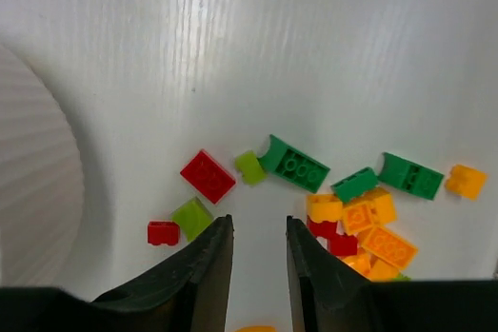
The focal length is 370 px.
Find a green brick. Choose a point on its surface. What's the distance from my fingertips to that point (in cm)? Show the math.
Where the fingertips would meet: at (258, 225), depth ≈ 14.9 cm
Green brick: at (283, 160), depth ≈ 18.4 cm
Forward = object depth − fingertip depth = 18.4 − 14.9 = 3.5 cm
Right of the fingertips ≈ 1.1 cm
Down from the fingertips ≈ -2.8 cm
Distance = √(forward² + right² + down²) = √(3.5² + 1.1² + (-2.8)²) = 4.6 cm
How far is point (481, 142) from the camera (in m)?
0.21
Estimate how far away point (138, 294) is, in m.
0.07
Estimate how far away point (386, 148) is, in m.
0.20
